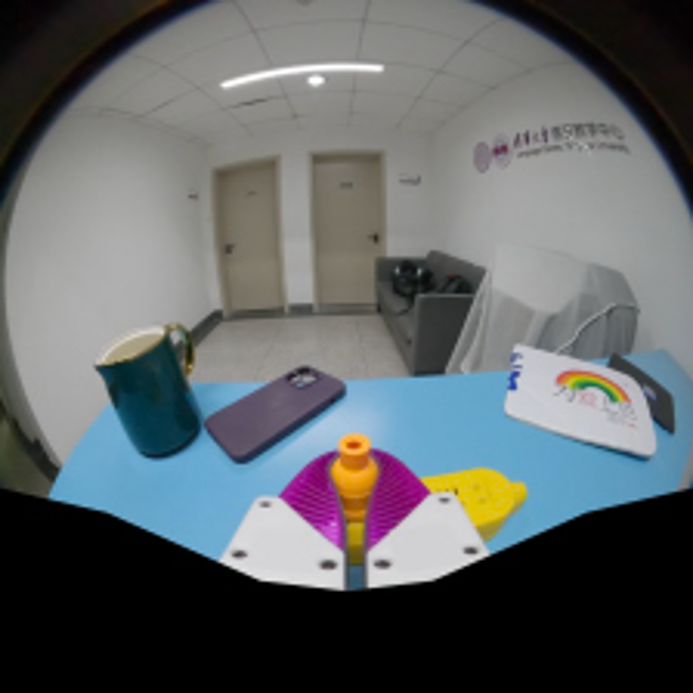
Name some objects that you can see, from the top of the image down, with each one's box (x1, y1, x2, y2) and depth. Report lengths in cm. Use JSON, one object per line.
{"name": "gray sofa", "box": [374, 251, 486, 374], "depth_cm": 167.7}
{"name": "black bag", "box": [393, 260, 436, 316], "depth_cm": 253.7}
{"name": "black bag", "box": [436, 275, 473, 294], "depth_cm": 205.0}
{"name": "dark green mug", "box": [96, 325, 201, 458], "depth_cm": 19.9}
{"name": "purple smartphone", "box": [204, 365, 346, 461], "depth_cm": 26.7}
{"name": "yellow plastic object", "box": [331, 433, 377, 523], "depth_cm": 12.5}
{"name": "yellow plastic object", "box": [421, 467, 526, 541], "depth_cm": 15.2}

